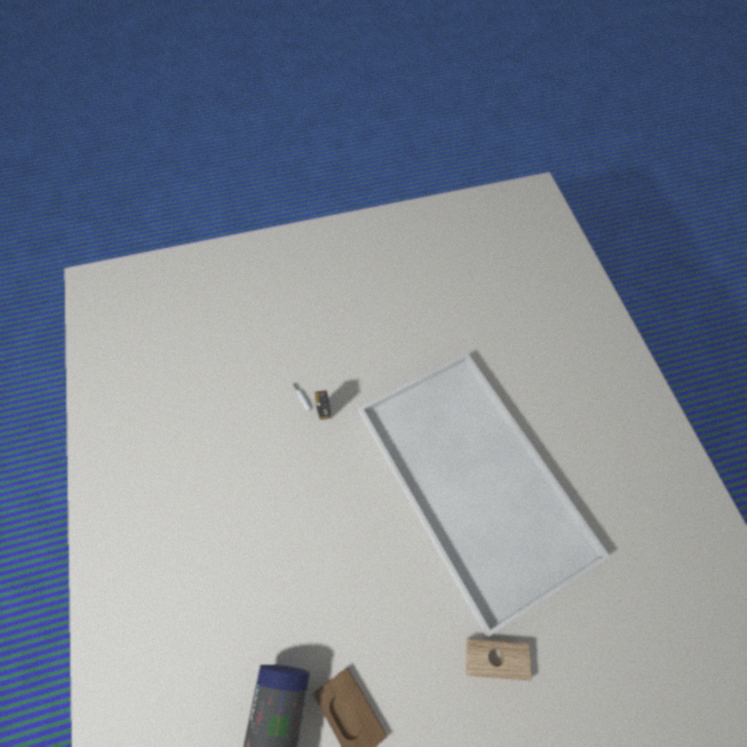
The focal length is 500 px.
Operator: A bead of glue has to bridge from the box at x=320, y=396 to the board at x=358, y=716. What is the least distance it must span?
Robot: Roughly 28.8 cm
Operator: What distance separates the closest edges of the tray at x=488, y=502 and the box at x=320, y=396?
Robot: Roughly 3.8 cm
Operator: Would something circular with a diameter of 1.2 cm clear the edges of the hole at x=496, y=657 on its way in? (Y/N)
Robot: Y
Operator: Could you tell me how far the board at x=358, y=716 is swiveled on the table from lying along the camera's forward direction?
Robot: Roughly 36 degrees
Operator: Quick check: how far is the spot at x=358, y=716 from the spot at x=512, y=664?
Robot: Roughly 17.3 cm
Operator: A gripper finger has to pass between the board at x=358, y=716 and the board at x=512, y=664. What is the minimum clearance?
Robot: Roughly 10.3 cm
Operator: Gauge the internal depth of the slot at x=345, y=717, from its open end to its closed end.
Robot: Roughly 0.6 cm
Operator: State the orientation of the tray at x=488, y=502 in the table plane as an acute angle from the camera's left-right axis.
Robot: Roughly 61 degrees
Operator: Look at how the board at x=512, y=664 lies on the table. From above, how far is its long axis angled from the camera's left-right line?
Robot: Roughly 4 degrees
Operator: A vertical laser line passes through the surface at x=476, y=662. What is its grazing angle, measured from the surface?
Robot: Roughly 89 degrees
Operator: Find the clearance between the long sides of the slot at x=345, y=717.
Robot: Roughly 2.2 cm
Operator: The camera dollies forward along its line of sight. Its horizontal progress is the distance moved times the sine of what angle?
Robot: Roughly 25 degrees
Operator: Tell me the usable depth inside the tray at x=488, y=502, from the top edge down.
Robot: Roughly 1.7 cm
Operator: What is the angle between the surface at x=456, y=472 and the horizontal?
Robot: Roughly 0 degrees
